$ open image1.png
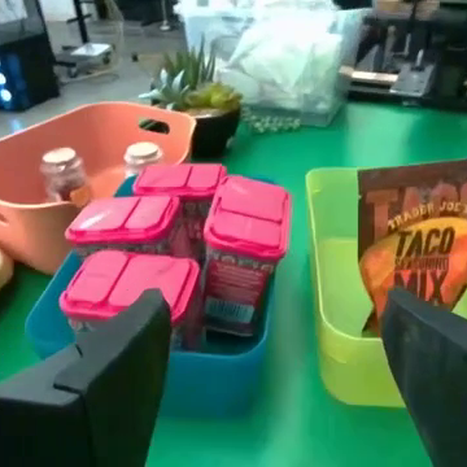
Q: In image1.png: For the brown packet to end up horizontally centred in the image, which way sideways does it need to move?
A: left
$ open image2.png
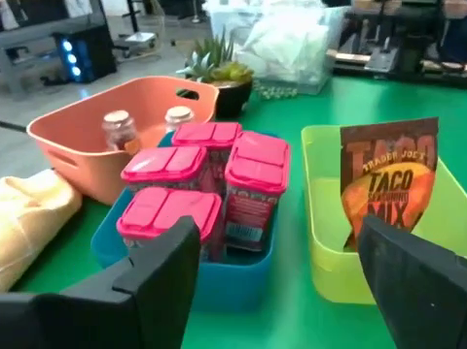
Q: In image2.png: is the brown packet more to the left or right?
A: right
